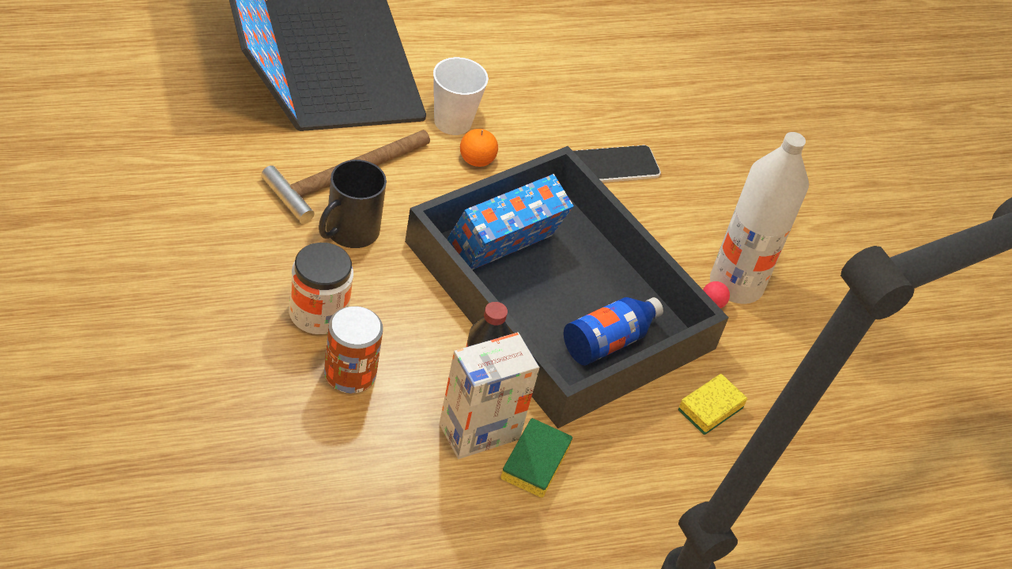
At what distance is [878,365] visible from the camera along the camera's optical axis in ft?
7.590

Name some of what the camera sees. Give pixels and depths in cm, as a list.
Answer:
- hammer [322, 178]: 236.0 cm

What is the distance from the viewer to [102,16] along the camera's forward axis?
2561mm

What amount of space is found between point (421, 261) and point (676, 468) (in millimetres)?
504

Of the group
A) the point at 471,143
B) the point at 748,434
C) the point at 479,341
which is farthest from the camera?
the point at 471,143

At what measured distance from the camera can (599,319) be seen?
7.207 ft

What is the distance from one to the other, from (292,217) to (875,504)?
961 millimetres

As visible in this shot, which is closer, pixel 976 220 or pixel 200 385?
pixel 200 385

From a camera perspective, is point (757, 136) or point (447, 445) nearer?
point (447, 445)

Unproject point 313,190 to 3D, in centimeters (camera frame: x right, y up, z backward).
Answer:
(-29.8, 14.5, -235.6)

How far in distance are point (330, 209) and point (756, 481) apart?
774 millimetres

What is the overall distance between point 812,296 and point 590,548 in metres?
0.616

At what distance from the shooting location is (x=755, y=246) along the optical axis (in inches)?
88.88

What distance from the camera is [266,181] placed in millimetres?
2351

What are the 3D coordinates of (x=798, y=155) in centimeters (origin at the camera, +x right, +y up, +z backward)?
(41.4, 18.3, -215.6)

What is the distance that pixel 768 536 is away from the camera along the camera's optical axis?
207.8 centimetres

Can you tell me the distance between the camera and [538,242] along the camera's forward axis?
2369 millimetres

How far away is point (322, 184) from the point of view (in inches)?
92.96
